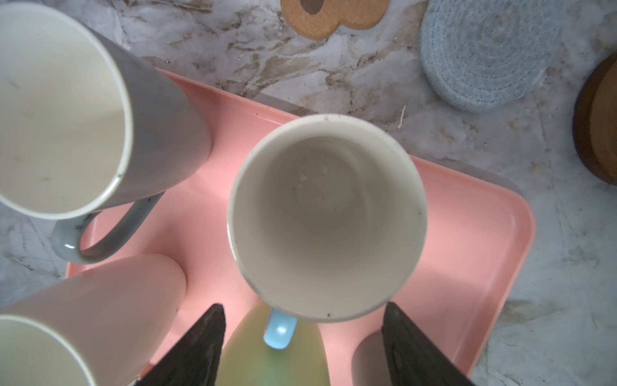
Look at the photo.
Prompt: Left or right of the claw is the grey-blue crochet coaster at 489,43? Answer in a sentence.
Response: Relative to the end effector, the grey-blue crochet coaster at 489,43 falls on the right.

Prompt: Is moving up or moving down in the wrist cam view what aims the gripper at the grey-blue crochet coaster at 489,43? Answer in a sentence.
Response: In my own camera frame, to point at the grey-blue crochet coaster at 489,43 I have to go up.

Prompt: How far past the fingertips, in the pointing direction, is the grey-blue crochet coaster at 489,43? I need it in inches. Answer in a sentence.
Response: The forward offset of the grey-blue crochet coaster at 489,43 from the gripper's fingertips along the gripper's pointing direction is 5.3 inches.

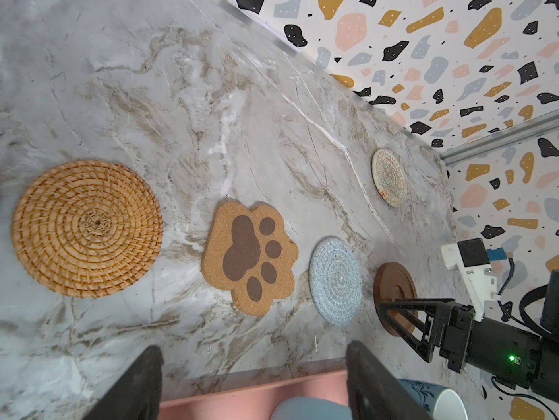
Prompt: Left or right of the claw is the tan rattan round coaster at 87,224? Answer in a sentence.
Response: Relative to the end effector, the tan rattan round coaster at 87,224 falls on the left.

Prompt: How far past the fingertips, in the pointing direction, is the paw-print coaster at 251,252? I need it in inches. Answer in a sentence.
Response: The forward offset of the paw-print coaster at 251,252 from the gripper's fingertips along the gripper's pointing direction is 7.3 inches.

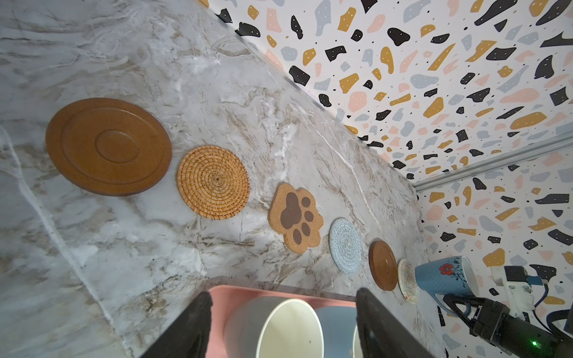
Prompt: Left or right of the claw is the grey-blue crochet round at 345,245? Answer in a sentence.
Response: Relative to the end effector, the grey-blue crochet round at 345,245 falls on the right.

Prompt: How far past the fingertips, in the pointing direction, is the brown disc at 108,143? I need it in inches. Answer in a sentence.
Response: The forward offset of the brown disc at 108,143 from the gripper's fingertips along the gripper's pointing direction is 6.5 inches.

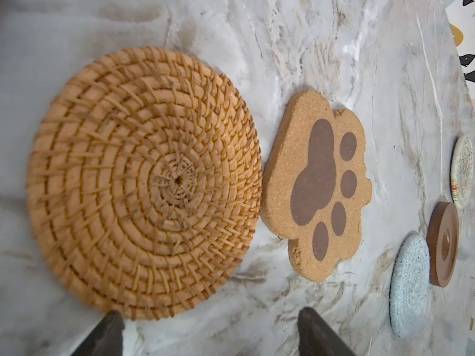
Prompt: Left or right of the claw is the paw-print coaster at 316,185? Answer in a sentence.
Response: Relative to the end effector, the paw-print coaster at 316,185 falls on the right.

Prompt: How far past the fingertips, in the pointing direction, is the tan rattan round coaster at 144,170? I need it in inches. Answer in a sentence.
Response: The forward offset of the tan rattan round coaster at 144,170 from the gripper's fingertips along the gripper's pointing direction is 1.3 inches.

